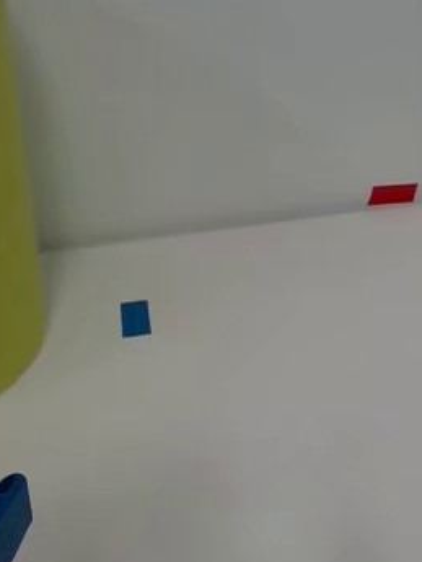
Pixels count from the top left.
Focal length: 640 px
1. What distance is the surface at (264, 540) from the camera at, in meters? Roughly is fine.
approximately 0.30 metres
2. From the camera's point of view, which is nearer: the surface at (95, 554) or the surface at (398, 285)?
the surface at (95, 554)
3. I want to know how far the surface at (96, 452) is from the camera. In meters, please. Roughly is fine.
approximately 0.35 metres
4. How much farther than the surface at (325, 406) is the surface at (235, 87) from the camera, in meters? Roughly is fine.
approximately 0.11 metres
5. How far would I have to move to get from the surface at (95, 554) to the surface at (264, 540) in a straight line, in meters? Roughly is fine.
approximately 0.08 metres
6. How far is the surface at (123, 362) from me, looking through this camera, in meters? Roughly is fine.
approximately 0.41 metres
